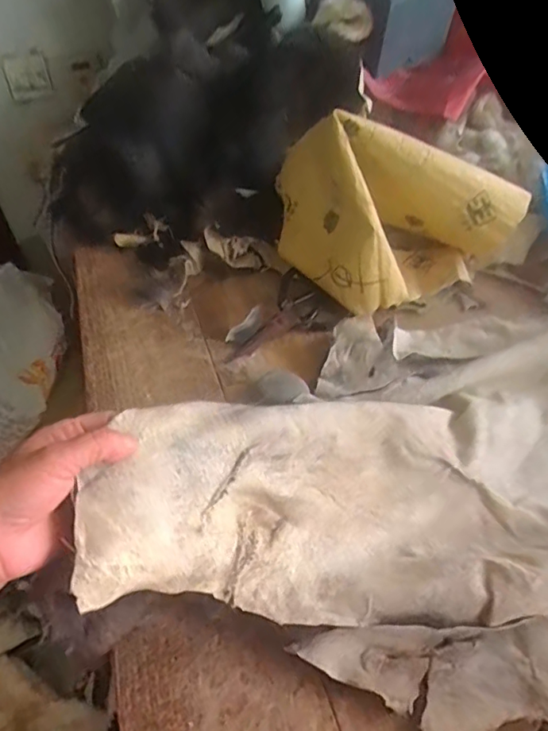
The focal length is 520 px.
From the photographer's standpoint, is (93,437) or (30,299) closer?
(93,437)

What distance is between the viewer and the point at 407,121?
0.922 m

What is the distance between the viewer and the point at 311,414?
1.417 ft

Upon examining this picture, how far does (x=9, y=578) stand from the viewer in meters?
0.311

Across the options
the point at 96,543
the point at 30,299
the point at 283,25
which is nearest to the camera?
the point at 96,543

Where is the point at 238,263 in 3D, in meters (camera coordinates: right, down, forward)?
(-0.053, -0.153, 0.774)

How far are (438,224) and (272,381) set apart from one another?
12.41 inches

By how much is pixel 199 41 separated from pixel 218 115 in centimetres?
21.0

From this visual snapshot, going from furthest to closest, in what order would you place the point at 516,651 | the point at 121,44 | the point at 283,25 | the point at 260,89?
1. the point at 121,44
2. the point at 283,25
3. the point at 260,89
4. the point at 516,651

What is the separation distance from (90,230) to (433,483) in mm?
696

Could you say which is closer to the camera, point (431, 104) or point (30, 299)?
point (431, 104)

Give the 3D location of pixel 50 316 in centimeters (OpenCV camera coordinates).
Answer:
(-52.1, -11.4, 120.6)

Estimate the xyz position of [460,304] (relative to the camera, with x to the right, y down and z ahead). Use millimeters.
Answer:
(256, -83, 711)

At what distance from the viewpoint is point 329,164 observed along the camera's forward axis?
0.657 meters

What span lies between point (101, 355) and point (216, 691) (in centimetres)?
40.6

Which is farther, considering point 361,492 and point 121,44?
point 121,44

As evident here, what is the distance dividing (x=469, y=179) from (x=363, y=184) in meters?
0.137

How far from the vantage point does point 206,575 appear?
0.366m

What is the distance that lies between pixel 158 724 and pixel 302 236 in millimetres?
569

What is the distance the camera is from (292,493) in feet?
1.340

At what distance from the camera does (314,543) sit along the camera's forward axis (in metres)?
0.427

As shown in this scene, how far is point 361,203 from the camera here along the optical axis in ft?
2.043

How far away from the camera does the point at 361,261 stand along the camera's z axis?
2.132 feet
